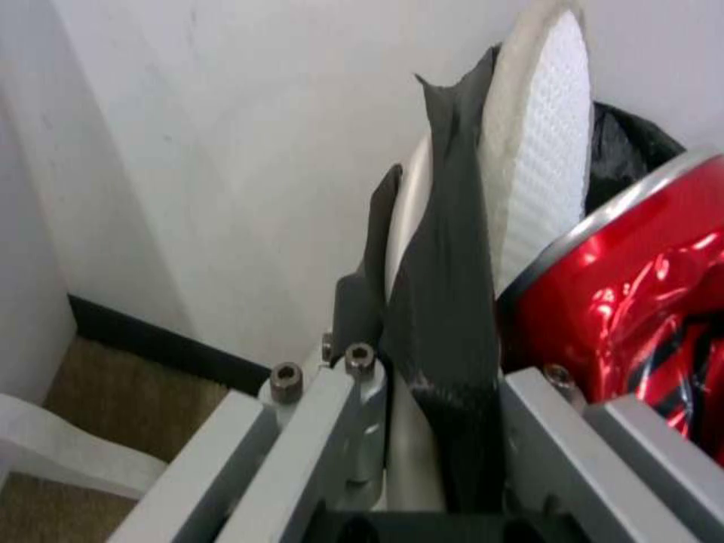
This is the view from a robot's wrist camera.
Please tell me the depth of point column 34, row 388 as seen from the camera.
Answer:
~33 cm
What distance separates point column 28, row 477 from the camera?
Answer:
~33 cm
Not the pixel distance, the real one: how far is point column 34, row 388 from point column 516, row 234?
Answer:
~42 cm
Tell me the distance from the viewpoint to point column 78, row 424.
Answer:
~37 cm
